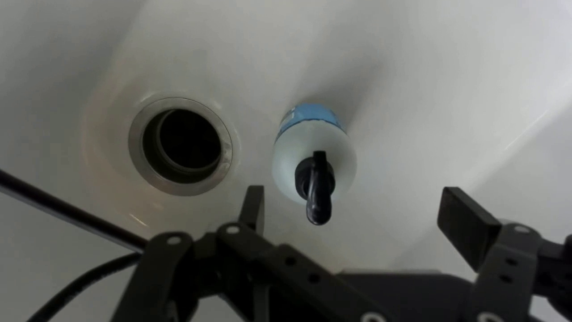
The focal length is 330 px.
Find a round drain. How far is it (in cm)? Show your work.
Location: (179, 137)
Edge pixels: (128, 146), (231, 146)
Apparent span = 231 - 128 = 103 px
Physical span ≈ 11.5 cm
Distance = focal length * physical span / apparent span = 330 * 11.5 / 103 = 36.8 cm
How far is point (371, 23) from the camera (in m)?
0.317
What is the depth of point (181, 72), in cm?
33.7
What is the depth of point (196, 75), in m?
0.338
